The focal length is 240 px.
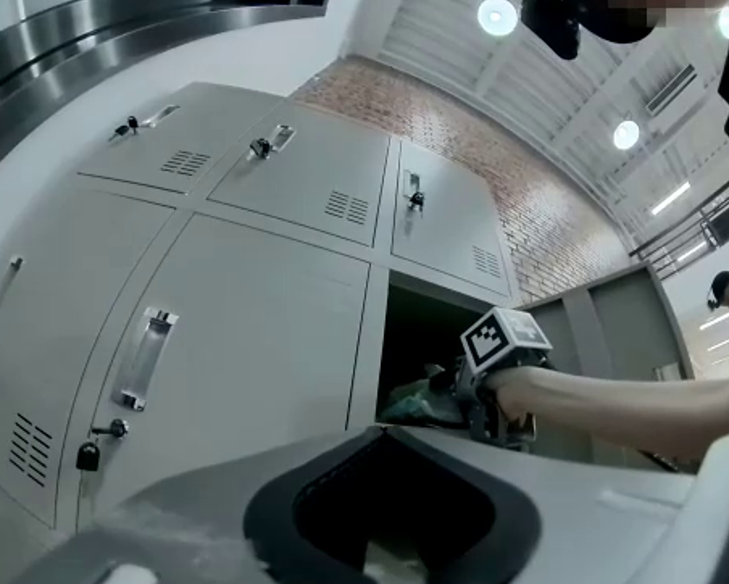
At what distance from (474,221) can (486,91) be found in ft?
13.201

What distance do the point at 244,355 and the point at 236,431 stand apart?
0.248ft

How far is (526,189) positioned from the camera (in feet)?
6.191

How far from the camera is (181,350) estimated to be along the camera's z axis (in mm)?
212

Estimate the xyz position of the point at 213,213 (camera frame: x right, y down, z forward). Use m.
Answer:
(-0.208, -0.109, 0.301)

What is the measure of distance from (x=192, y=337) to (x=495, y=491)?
0.904 feet

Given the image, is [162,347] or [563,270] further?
[563,270]

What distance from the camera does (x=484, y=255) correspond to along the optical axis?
458 mm

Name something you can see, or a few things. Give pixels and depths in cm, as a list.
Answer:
- packet (415, 402): 34.7 cm

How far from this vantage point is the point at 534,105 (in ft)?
9.285

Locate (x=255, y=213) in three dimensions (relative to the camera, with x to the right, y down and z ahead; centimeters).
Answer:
(-15.5, -11.2, 32.3)

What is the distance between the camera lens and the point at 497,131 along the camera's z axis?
2632mm

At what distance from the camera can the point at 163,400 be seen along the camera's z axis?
183mm

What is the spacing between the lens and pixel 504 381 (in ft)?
0.786

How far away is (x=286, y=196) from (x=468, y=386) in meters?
0.376

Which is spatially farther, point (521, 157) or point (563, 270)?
point (521, 157)

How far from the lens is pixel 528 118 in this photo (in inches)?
118.21

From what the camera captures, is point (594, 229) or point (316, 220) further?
point (594, 229)
